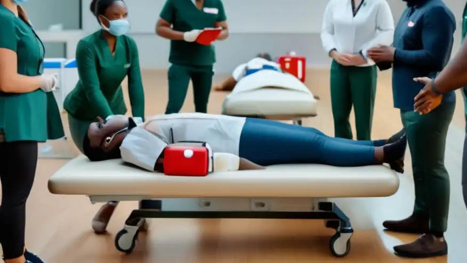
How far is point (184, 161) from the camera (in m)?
2.299
